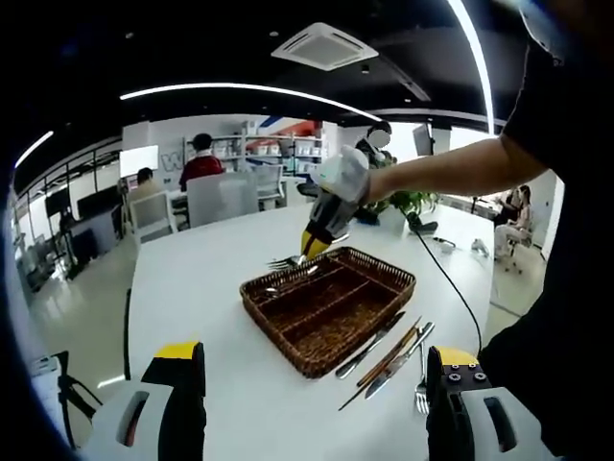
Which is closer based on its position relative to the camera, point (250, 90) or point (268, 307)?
point (268, 307)

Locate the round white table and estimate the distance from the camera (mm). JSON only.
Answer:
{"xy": [192, 288], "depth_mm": 464}

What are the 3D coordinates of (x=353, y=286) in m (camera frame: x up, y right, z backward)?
(-0.092, 0.089, -0.496)

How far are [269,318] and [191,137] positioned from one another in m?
5.664

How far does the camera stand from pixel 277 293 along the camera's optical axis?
1.464 feet

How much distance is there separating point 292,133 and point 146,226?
5137 millimetres

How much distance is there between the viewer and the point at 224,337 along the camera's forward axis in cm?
33.7

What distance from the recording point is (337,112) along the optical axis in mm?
5270

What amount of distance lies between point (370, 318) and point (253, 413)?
292 millimetres

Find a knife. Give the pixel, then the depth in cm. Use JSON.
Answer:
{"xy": [367, 346], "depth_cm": 33.6}

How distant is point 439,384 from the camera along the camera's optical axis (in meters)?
0.065

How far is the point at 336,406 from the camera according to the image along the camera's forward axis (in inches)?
8.97

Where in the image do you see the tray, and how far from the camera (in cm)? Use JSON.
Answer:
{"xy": [384, 312], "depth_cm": 36.0}

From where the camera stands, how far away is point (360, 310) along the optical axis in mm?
423

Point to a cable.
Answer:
(455, 287)

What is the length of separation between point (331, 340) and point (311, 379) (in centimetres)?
9.0

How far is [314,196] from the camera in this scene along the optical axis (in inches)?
83.48

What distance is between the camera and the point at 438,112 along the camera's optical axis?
3214 mm

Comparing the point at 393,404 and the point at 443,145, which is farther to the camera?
the point at 443,145

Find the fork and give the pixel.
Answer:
[284, 261]

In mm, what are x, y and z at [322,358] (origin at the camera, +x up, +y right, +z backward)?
(-157, 7, -262)

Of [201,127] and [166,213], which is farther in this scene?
[201,127]
